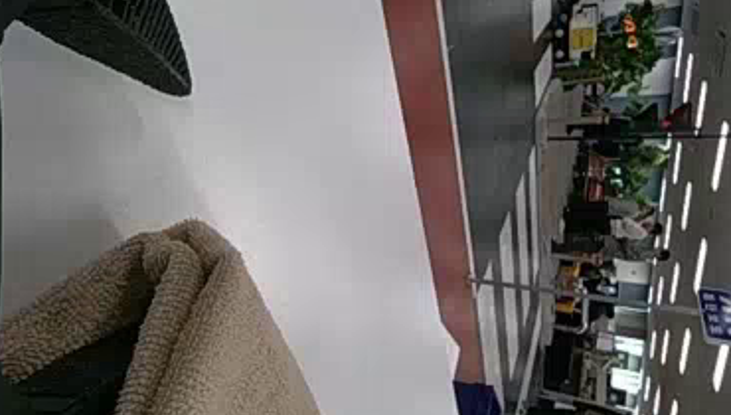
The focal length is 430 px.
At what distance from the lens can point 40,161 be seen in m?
0.15

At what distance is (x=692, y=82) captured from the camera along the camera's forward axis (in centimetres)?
812.9

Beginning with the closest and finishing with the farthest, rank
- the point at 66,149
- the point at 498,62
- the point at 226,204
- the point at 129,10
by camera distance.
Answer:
1. the point at 129,10
2. the point at 66,149
3. the point at 226,204
4. the point at 498,62

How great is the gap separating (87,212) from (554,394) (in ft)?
28.05

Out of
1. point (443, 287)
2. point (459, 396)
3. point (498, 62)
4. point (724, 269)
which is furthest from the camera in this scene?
point (724, 269)

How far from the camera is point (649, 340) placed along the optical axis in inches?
334.89

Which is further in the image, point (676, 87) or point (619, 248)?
point (676, 87)

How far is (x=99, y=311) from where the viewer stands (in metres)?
0.15

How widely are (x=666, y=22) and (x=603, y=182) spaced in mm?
3656

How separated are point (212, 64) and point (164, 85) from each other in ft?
0.14

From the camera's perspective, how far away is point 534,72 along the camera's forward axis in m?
5.73

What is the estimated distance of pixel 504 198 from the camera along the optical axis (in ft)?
14.84

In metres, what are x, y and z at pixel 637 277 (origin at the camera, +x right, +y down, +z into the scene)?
(5.642, 1.458, 8.917)

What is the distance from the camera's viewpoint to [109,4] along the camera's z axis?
4.83 inches

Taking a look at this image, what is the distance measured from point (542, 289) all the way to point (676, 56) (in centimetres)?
862.7

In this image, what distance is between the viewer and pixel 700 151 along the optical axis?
716.2cm

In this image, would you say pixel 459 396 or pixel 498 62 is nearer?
pixel 459 396

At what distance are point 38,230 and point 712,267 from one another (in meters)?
8.65

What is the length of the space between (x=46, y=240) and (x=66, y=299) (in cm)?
2.3

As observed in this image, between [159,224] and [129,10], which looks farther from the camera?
[159,224]

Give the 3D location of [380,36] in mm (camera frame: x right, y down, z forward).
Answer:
(12, -141, 351)

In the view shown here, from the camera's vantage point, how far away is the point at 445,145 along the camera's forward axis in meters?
2.98

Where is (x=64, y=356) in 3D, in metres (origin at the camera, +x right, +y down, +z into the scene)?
(-0.100, 0.050, 0.140)
